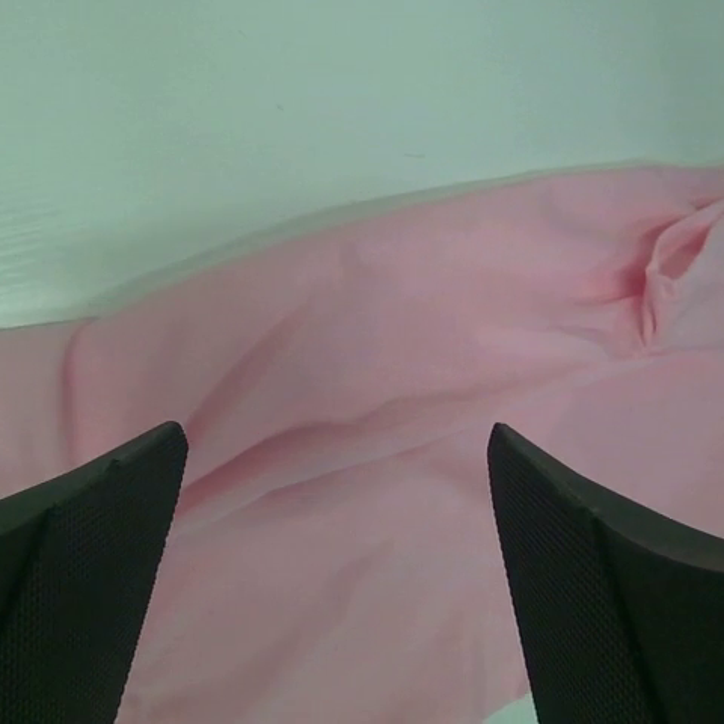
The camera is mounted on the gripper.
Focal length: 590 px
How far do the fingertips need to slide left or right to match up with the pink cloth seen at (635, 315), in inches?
Estimate: 7.3 inches right.
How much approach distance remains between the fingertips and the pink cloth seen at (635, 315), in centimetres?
18.9 centimetres more.
